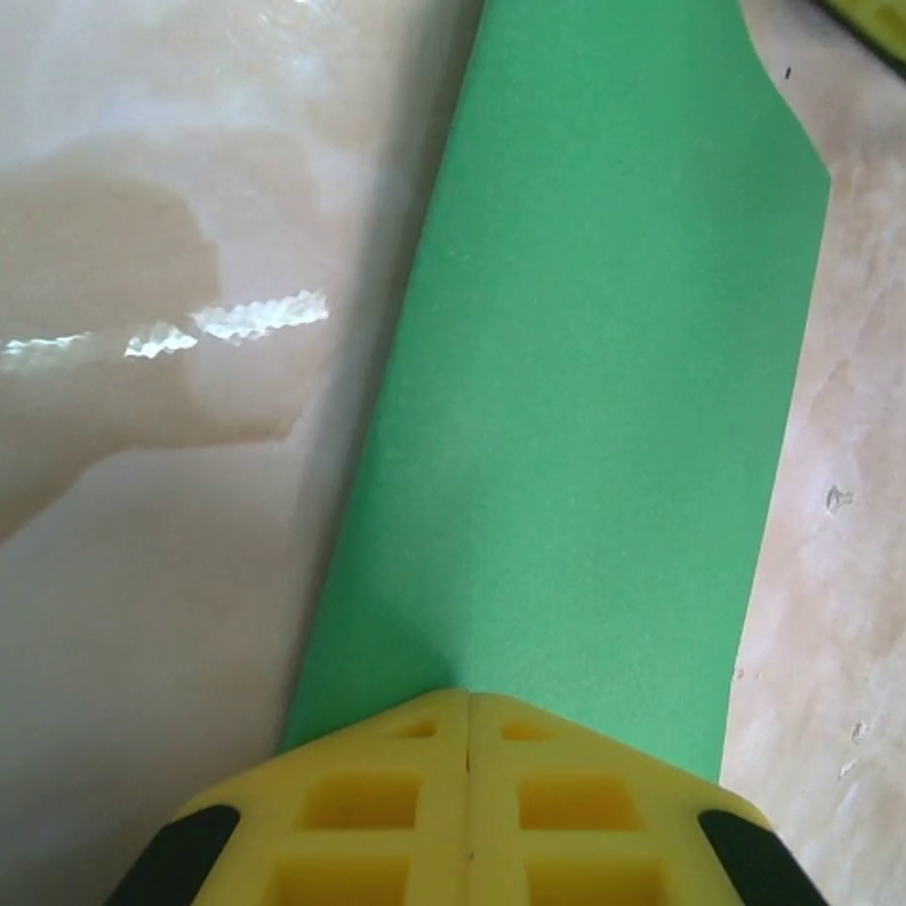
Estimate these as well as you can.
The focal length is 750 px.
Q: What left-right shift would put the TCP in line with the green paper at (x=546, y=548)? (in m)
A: right by 0.01 metres
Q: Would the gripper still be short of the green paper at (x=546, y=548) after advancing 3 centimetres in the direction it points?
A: no
